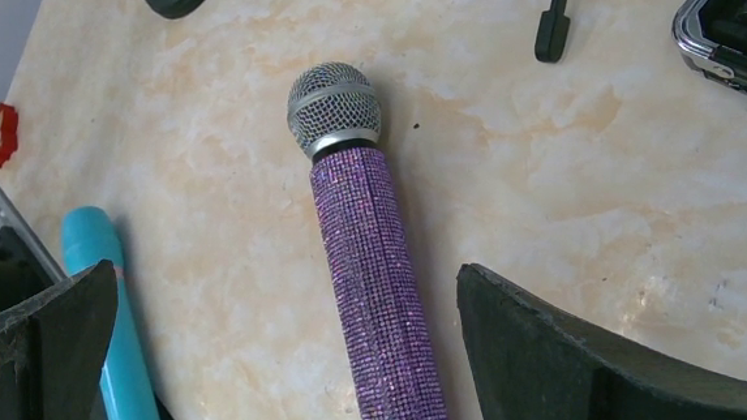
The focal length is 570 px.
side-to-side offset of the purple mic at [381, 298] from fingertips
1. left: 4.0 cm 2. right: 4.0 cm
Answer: 2
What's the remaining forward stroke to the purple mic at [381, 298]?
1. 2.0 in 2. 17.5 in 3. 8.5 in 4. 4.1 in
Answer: 1
